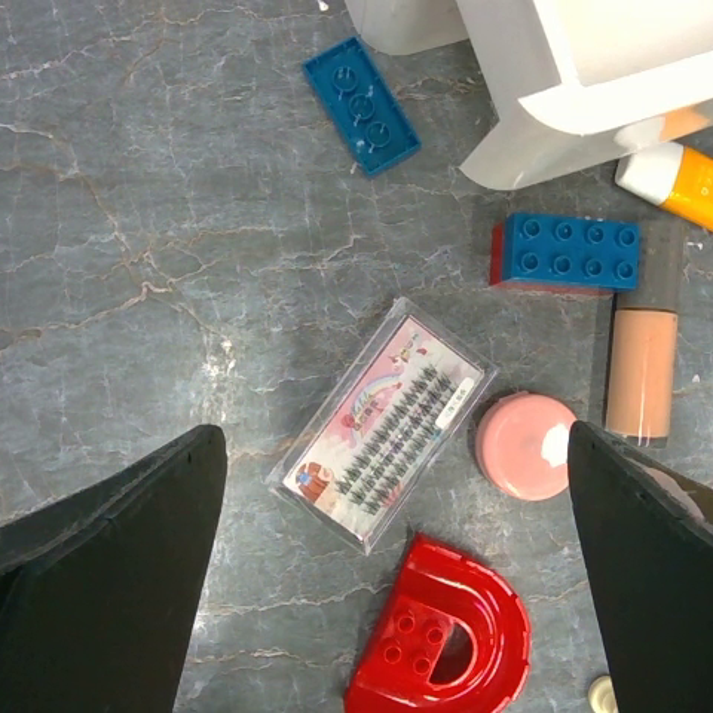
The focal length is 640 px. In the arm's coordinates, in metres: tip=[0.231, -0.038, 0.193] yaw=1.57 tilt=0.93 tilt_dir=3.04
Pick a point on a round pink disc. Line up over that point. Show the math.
Round pink disc: pixel (525, 424)
Going straight down, the gripper lands at: (351, 408)
Error right in the picture ≈ 0.087 m
Error up in the picture ≈ -0.009 m
Picture right, in the arm's axes = (cos(yaw), sin(yaw)) = (cos(1.57), sin(1.57)) = (0.001, 1.000)
Picture up, in the arm's axes = (-sin(yaw), cos(yaw)) = (-1.000, 0.001)
Move = error right · picture right + error up · picture up = 0.087 · (0.001, 1.000) + (-0.009) · (-1.000, 0.001) = (0.009, 0.087) m
Goal = tip + move = (0.231, -0.038) + (0.009, 0.087) = (0.240, 0.049) m
Distance to move = √(0.009² + 0.087²) = 0.087 m
Already lined up (within 0.02 m)? 0.087 ≥ 0.02, so no
